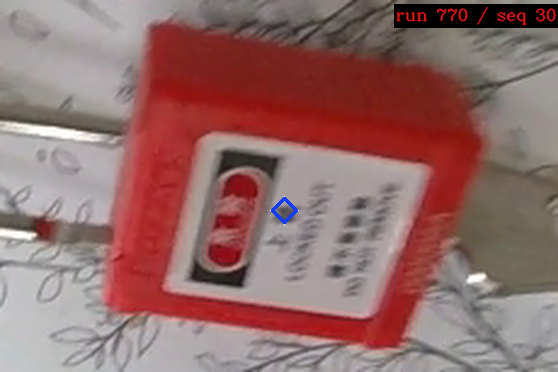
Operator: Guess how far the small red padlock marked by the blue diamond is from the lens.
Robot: 12.7 centimetres
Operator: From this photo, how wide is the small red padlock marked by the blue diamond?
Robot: 4.6 centimetres
